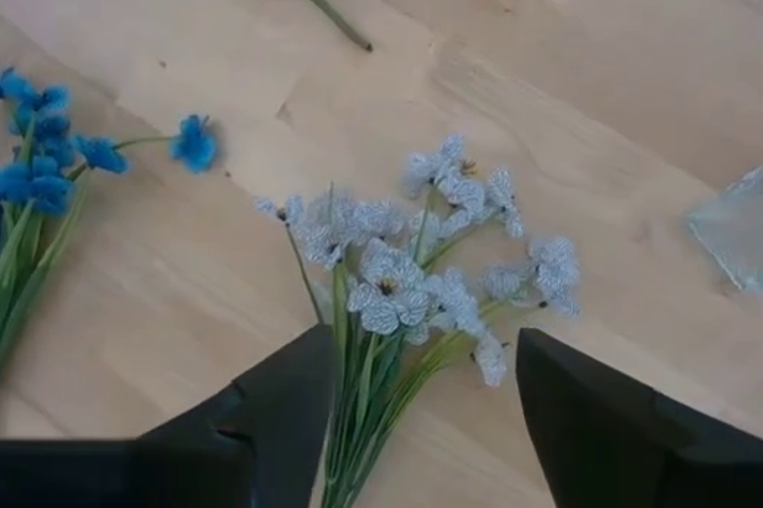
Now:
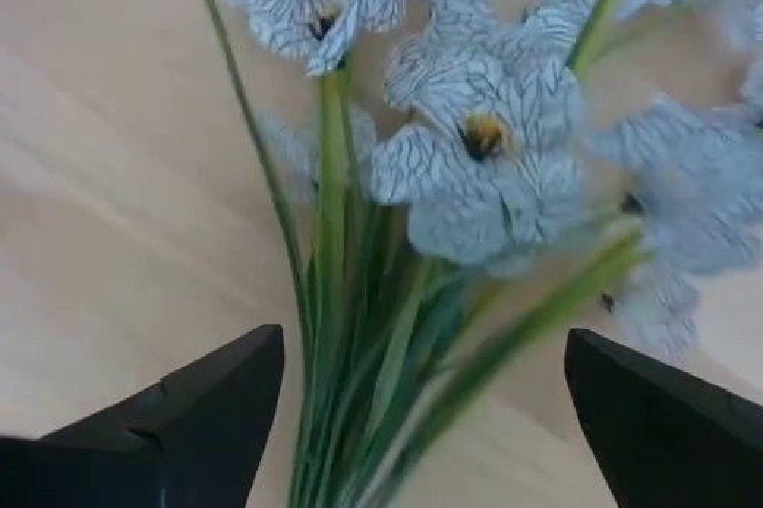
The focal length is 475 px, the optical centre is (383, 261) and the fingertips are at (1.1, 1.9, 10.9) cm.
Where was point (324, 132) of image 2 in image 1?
[334, 287]
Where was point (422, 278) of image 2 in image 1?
[372, 344]
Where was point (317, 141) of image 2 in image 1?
[332, 290]
